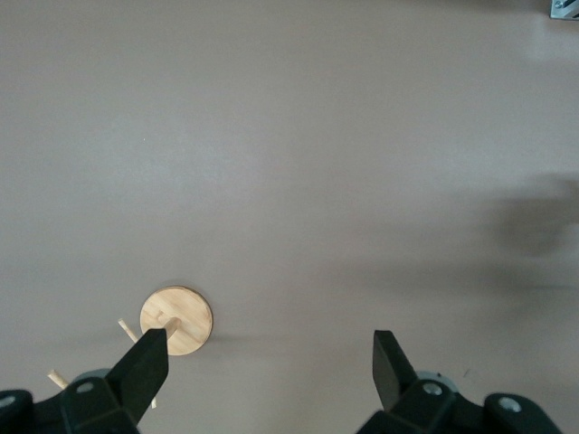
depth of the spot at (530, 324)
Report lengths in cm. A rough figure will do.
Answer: 66 centimetres
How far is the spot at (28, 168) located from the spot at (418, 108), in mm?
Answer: 711 millimetres
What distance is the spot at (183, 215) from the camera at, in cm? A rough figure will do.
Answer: 64 centimetres
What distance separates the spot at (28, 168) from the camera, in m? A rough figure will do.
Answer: 0.63 metres
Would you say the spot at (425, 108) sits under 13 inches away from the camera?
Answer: No
